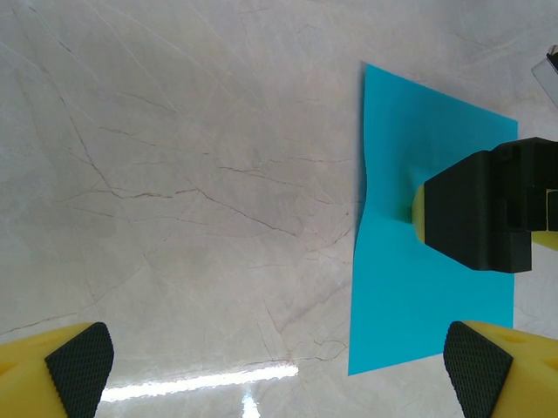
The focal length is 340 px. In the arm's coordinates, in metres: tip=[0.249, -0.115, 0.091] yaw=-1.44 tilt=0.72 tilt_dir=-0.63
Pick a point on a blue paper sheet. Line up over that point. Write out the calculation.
Blue paper sheet: pixel (410, 131)
Spot straight below the gripper: (190, 293)
Gap right in the image ≈ 0.149 m
Gap up in the image ≈ 0.094 m
Image right, in the arm's axes = (cos(yaw), sin(yaw)) = (cos(-1.44), sin(-1.44)) = (0.130, -0.991)
Image up, in the arm's axes = (-sin(yaw), cos(yaw)) = (0.991, 0.130)
Move = gap right * image right + gap up * image up = 0.149 * (0.130, -0.991) + 0.094 * (0.991, 0.130) = (0.113, -0.135) m
Goal = tip + move = (0.249, -0.115) + (0.113, -0.135) = (0.362, -0.250) m
Length of the move = sqrt(0.113^2 + (-0.135)^2) = 0.176 m
Already lined up (within 0.02 m)? 0.176 >= 0.02, so no
